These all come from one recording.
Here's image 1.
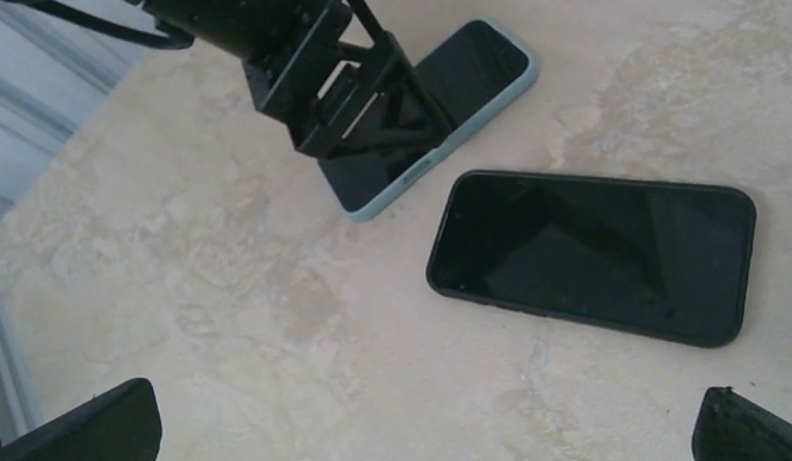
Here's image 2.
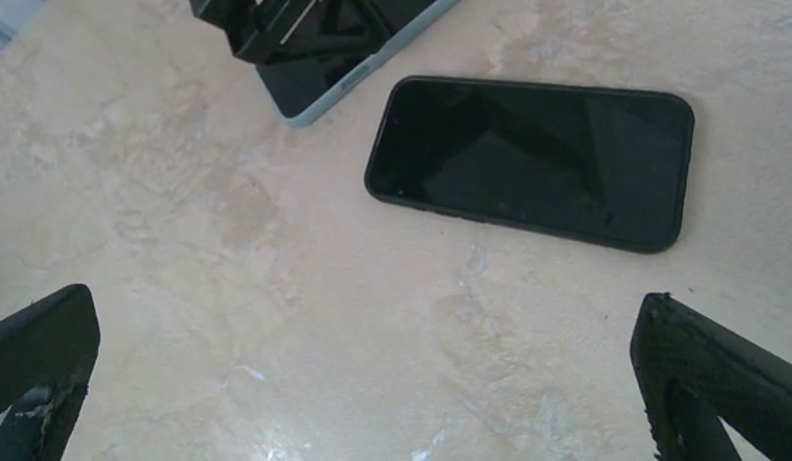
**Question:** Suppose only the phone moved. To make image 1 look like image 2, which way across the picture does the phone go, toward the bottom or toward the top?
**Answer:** toward the top

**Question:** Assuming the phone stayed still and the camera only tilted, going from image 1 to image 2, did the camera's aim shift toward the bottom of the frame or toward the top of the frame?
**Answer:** toward the bottom of the frame

